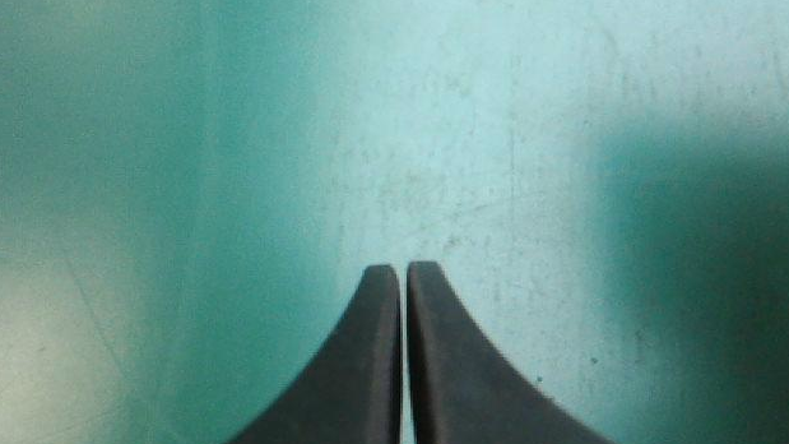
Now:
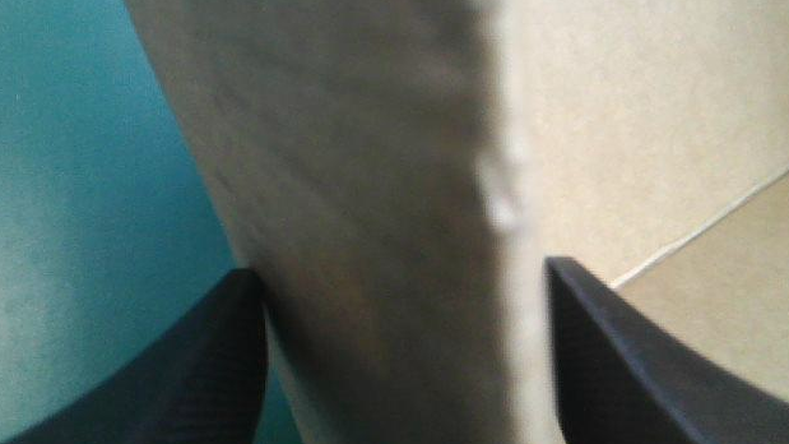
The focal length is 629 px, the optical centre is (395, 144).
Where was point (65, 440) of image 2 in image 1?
on the gripper
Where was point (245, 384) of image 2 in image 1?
on the gripper
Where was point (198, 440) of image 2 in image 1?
on the gripper
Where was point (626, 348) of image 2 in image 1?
on the gripper
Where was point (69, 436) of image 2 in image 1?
on the gripper
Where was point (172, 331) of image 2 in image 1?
on the gripper
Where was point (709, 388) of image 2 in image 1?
on the gripper
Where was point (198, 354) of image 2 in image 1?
on the gripper
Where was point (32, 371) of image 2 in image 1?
out of view
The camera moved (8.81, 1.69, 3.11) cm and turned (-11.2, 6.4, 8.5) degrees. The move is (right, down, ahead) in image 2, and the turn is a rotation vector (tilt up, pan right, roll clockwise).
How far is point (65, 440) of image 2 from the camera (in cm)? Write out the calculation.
Same point in image 1: it moves with the camera, so can't triangulate
Depth ≈ 6.8 cm
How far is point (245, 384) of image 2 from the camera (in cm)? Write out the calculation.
Same point in image 1: it moves with the camera, so can't triangulate
Depth ≈ 10.4 cm
